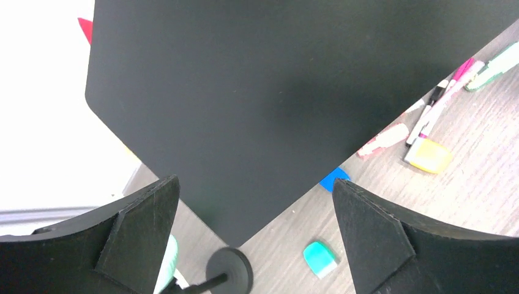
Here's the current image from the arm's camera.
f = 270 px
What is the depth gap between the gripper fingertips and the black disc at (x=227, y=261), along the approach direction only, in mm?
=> 86 mm
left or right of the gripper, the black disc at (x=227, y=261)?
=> left
